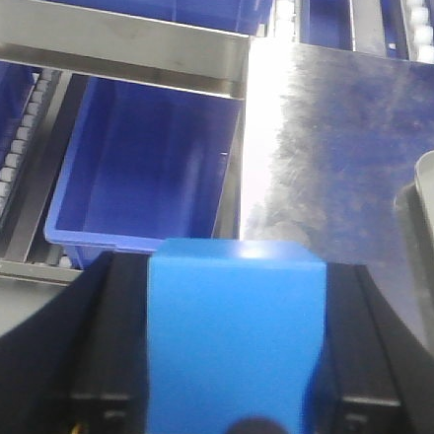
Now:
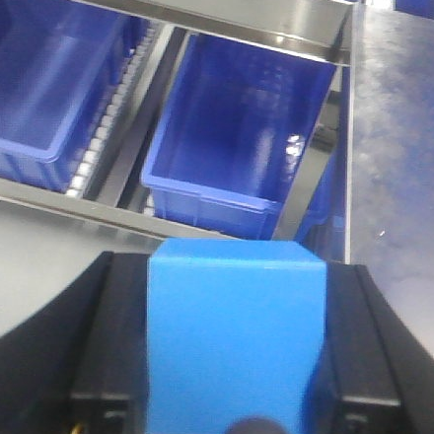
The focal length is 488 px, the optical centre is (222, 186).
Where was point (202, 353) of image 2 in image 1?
moved
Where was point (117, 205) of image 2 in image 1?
[27, 261]
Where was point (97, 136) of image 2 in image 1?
[2, 178]
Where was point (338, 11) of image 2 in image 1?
[235, 45]
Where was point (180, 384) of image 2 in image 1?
moved
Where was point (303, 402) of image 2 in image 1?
moved
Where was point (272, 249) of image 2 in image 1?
moved
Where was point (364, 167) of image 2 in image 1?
hidden
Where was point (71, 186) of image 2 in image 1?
out of view
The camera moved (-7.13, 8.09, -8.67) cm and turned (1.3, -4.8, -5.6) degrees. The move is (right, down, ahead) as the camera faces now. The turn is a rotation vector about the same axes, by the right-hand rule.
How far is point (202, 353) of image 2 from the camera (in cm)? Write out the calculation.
In image 1: it moved, so can't triangulate
Estimated depth ≈ 9.7 cm
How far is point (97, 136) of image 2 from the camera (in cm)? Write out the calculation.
In image 1: (2, 178)
Lens distortion: small
Without the rotation = (2, 178) rotated by (-1.3, 4.8, 5.6) degrees = (51, 170)
Disparity in x = 51 - 97 = -46 px
Pixels from centre = 51 - 222 = -171 px
Depth = (focal length · move right - pixels from centre · move ahead) / disparity = (488 · (-7.13) - (-171) · (-8.67)) / (-46) = (-3479.44 - 1482.57) / (-46) = -4962.01 / (-46) = 107.9 cm
